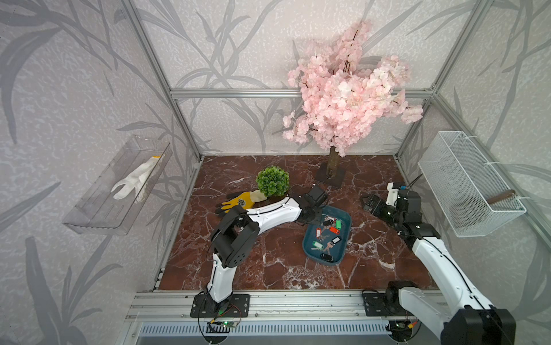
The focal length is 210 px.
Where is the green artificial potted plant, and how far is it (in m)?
(273, 180), 0.935 m
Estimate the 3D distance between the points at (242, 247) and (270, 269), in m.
0.412
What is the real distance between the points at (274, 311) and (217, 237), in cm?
41.3
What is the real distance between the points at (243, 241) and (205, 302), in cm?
45.2
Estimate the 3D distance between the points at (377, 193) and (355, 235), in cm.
26.9
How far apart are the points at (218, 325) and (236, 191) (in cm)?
55.2
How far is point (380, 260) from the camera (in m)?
0.857
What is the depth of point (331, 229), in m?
0.946
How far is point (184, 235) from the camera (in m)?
0.927
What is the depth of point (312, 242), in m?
0.897
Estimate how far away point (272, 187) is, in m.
0.947
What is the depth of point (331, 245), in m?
0.887
